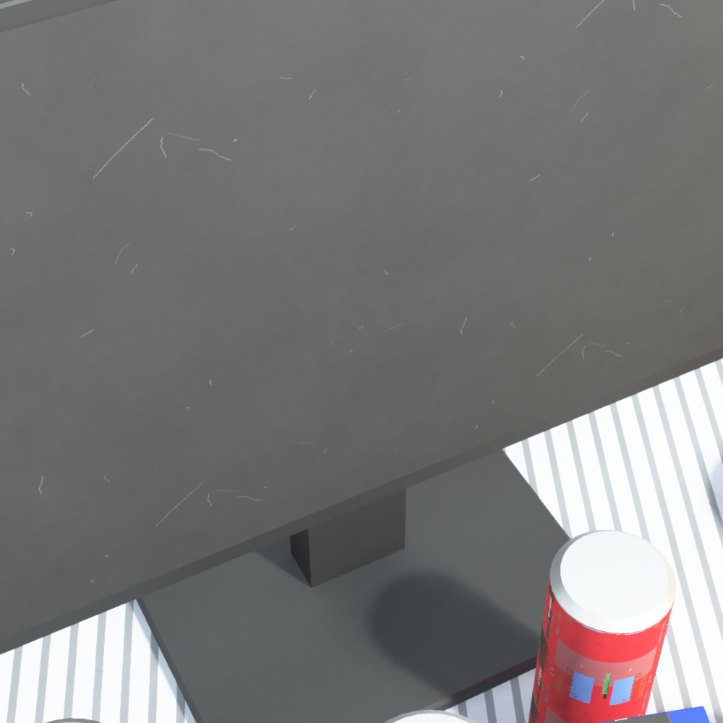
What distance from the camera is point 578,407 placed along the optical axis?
2.480 ft

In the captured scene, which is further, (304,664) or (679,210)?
(304,664)

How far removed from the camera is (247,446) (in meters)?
0.65

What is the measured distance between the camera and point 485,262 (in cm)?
64.4

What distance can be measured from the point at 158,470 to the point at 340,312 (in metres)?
0.10

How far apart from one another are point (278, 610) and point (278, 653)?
1.00 inches

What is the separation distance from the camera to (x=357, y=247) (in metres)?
0.60

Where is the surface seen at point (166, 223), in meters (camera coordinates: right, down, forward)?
(-0.072, -0.051, 0.543)

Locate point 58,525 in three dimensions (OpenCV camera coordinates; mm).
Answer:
(-128, 70, 626)

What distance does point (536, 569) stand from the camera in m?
0.78

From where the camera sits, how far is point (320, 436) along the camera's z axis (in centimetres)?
67.0

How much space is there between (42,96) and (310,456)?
0.25 m

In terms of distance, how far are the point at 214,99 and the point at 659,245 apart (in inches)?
10.45

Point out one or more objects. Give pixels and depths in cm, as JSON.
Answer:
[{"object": "can", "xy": [601, 629], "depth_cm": 60.7}]

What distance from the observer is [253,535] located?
27.40 inches

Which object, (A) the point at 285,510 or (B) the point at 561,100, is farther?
(A) the point at 285,510

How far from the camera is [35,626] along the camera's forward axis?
665 mm

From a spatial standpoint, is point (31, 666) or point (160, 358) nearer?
point (160, 358)
